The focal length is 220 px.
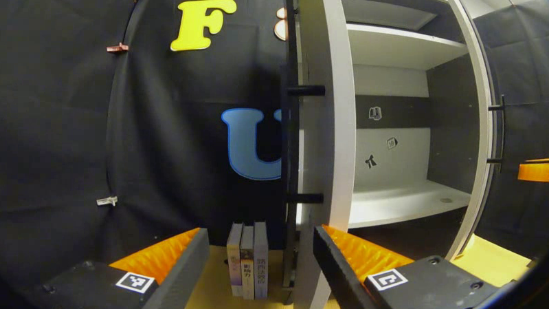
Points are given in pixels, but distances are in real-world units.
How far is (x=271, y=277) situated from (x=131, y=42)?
1.176m

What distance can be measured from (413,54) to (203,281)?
1.071 m

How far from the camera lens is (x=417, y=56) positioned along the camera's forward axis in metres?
0.483

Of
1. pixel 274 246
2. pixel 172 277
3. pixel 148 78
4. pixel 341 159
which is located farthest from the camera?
pixel 274 246

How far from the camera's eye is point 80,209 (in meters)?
0.508

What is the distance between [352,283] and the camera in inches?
3.12

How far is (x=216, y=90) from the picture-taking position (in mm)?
776

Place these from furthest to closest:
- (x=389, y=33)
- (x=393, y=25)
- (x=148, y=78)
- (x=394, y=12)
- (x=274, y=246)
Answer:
(x=274, y=246), (x=148, y=78), (x=393, y=25), (x=394, y=12), (x=389, y=33)

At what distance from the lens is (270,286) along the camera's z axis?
62.6 cm

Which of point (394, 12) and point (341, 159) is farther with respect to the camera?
point (394, 12)

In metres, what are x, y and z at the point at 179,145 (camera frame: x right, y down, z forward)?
(-0.357, -0.031, 0.776)

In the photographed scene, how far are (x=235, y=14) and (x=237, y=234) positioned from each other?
0.930 meters

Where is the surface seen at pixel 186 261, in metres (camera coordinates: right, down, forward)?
(-0.046, 0.068, 0.101)

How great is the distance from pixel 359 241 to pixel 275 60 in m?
0.827

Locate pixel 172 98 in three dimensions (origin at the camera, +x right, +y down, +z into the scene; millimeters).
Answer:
(-391, -238, 752)

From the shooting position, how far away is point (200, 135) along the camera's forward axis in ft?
2.610

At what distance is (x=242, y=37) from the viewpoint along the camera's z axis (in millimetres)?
757

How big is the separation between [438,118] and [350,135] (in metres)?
0.675

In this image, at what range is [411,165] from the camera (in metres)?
0.667

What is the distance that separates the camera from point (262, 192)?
870 mm

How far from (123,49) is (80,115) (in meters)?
0.358

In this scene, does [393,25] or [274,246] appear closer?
[393,25]

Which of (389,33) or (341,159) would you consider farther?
(389,33)
